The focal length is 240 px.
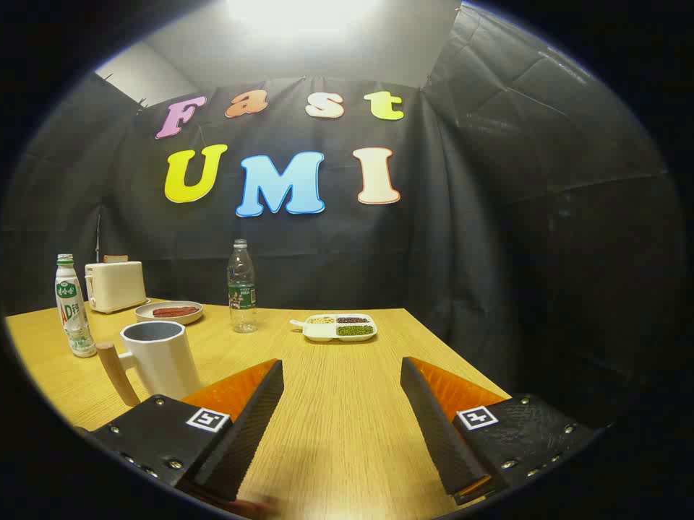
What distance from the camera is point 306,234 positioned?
86.5 centimetres

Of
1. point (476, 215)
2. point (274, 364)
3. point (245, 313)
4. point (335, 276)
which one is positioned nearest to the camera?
point (274, 364)

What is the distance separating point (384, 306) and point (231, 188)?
0.816 metres

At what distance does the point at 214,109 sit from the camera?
84.1 cm

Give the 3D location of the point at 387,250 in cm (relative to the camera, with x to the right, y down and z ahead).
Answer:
(14.9, -4.2, 87.3)

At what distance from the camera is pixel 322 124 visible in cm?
88.5

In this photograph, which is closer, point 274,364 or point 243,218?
point 274,364

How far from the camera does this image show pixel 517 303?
590 millimetres

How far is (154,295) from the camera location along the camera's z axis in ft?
2.536

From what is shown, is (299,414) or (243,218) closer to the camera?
(299,414)

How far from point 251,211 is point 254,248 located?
170mm

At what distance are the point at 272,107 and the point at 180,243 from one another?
2.732ft

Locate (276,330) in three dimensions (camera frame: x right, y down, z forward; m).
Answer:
(-0.162, 0.184, 0.505)

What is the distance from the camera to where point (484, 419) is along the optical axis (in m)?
0.058

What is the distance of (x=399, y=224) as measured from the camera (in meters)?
0.877

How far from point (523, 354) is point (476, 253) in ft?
1.396

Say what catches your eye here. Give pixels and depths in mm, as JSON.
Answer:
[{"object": "cup", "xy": [160, 359], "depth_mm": 163}]

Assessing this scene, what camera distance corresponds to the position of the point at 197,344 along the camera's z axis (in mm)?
370
